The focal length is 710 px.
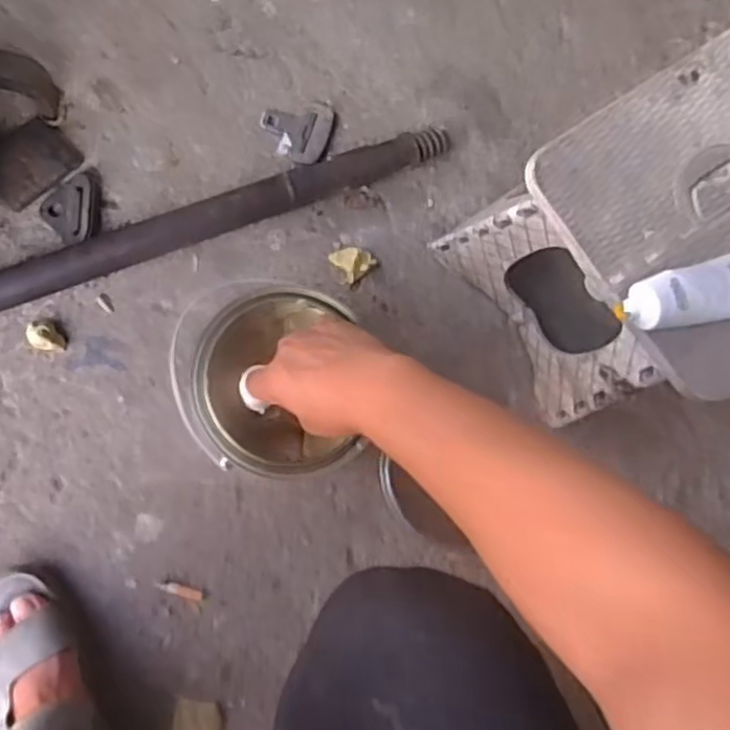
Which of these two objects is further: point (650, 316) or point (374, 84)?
point (374, 84)

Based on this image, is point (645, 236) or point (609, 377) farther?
point (609, 377)

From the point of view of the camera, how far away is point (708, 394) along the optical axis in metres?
0.583

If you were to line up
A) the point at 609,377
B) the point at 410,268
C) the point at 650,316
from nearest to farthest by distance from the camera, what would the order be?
the point at 650,316
the point at 609,377
the point at 410,268

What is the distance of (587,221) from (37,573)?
0.578 m

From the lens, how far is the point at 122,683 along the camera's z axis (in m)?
0.676

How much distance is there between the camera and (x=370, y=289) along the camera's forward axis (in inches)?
30.35

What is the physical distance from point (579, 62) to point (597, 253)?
40.0 cm

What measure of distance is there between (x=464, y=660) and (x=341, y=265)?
0.446 meters

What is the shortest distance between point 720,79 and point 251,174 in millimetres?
438

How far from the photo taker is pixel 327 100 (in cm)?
78.0

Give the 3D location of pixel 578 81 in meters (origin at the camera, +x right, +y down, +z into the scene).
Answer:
(0.244, -0.339, 0.854)

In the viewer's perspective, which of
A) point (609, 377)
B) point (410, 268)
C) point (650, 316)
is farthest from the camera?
point (410, 268)

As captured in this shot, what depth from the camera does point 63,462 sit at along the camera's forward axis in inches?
26.76

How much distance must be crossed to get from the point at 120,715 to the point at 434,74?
74.3 centimetres

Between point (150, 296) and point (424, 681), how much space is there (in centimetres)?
46.9

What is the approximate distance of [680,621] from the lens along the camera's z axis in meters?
0.332

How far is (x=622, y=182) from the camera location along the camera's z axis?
1.921 ft

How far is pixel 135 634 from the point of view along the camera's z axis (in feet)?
2.235

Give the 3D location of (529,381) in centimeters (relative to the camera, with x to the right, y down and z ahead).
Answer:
(16.1, 1.0, 78.6)

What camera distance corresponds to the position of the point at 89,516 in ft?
2.230

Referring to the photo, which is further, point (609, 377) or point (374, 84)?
point (374, 84)

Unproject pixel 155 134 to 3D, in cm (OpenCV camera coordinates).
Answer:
(-23.5, -25.9, 73.9)
